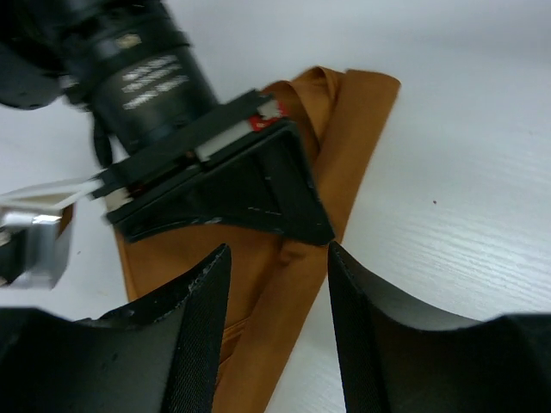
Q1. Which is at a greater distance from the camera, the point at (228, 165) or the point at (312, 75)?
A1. the point at (312, 75)

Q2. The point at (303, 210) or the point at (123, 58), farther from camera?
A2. the point at (303, 210)

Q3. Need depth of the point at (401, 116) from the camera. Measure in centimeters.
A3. 23.7 cm

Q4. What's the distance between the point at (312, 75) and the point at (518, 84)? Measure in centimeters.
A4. 14.0 cm

